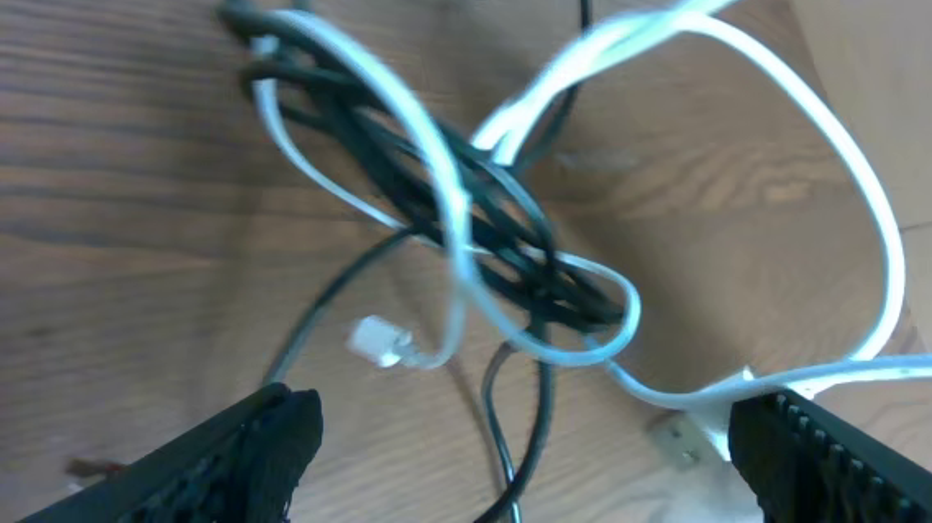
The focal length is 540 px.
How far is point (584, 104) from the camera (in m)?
0.393
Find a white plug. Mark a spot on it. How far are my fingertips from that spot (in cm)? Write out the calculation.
Where the fingertips would meet: at (523, 417), depth ≈ 9.5 cm
White plug: at (378, 341), depth ≈ 24.2 cm
Ahead = object depth - fingertip depth = 24.2 - 9.5 = 14.7 cm
Right of the fingertips ≈ -6.7 cm
Down from the fingertips ≈ 1.8 cm
Total distance = √(ahead² + right² + down²) = √(14.7² + (-6.7)² + 1.8²) = 16.3 cm
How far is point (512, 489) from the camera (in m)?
0.263
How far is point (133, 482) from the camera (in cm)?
6.1
